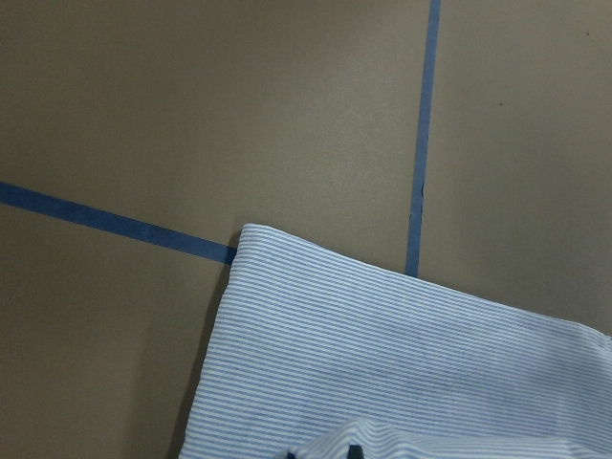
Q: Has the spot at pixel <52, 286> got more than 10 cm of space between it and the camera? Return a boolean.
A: True
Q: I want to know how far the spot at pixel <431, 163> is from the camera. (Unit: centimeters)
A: Around 31.7 cm.
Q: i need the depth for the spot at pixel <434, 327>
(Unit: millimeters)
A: Around 277 mm.
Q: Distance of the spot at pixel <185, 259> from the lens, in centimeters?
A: Around 23.4 cm.
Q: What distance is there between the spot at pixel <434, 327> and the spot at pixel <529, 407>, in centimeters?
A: Around 8.6 cm.
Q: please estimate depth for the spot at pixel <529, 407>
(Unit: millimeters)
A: Around 288 mm.
